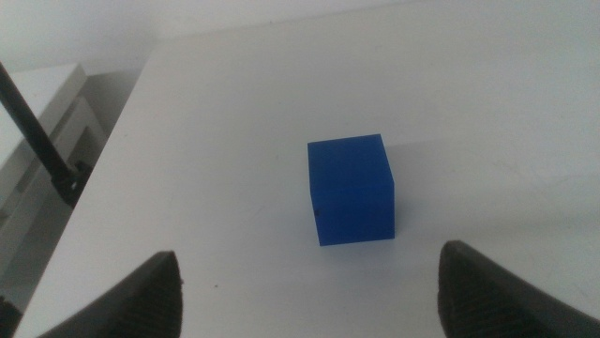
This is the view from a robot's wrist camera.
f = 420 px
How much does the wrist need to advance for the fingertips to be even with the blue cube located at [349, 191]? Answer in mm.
approximately 113 mm
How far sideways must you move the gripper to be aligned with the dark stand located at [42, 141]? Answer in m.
left 0.261 m
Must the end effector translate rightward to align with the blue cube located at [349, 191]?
yes
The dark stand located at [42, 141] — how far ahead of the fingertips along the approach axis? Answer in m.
approximately 0.309 m
